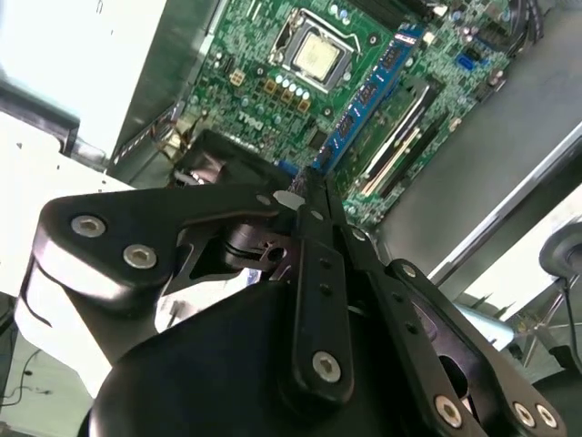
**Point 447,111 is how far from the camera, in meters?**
0.343

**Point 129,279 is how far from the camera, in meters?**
0.069

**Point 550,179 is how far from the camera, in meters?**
0.218

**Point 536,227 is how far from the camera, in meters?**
0.234

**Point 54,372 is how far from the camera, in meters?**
1.751

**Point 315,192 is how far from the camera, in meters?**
0.149

